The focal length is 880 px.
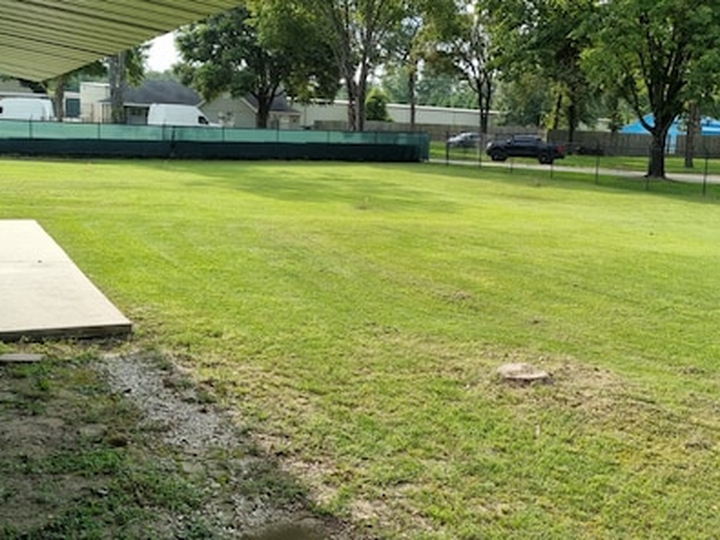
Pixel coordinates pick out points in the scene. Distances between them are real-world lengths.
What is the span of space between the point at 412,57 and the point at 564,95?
978cm

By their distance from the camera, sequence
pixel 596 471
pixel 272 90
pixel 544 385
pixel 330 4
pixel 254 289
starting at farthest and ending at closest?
pixel 272 90 → pixel 330 4 → pixel 254 289 → pixel 544 385 → pixel 596 471

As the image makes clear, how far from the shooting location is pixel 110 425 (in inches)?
189

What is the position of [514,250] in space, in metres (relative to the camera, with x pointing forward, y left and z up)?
(11.75, -2.08, 0.26)

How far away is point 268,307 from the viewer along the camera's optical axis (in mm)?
7743

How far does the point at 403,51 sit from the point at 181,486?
5553cm

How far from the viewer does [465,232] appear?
13.6 metres

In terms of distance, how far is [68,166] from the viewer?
25.5 m

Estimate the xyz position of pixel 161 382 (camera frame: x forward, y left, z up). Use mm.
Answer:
(5630, 1236, -701)

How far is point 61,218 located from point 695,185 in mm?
22410

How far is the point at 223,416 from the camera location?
5.02 meters

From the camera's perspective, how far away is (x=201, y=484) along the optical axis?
4.09 metres

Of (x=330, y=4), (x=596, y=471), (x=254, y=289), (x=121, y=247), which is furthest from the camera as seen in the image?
(x=330, y=4)

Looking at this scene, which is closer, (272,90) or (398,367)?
(398,367)

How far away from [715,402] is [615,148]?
54.5 m

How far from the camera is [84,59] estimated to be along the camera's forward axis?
7672 mm

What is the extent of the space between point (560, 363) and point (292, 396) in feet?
6.56

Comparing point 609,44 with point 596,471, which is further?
point 609,44

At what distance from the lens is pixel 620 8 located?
89.7ft

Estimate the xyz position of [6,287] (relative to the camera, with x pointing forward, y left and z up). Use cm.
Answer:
(796, 307, -15)

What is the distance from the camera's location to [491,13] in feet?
110

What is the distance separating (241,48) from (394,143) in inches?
790
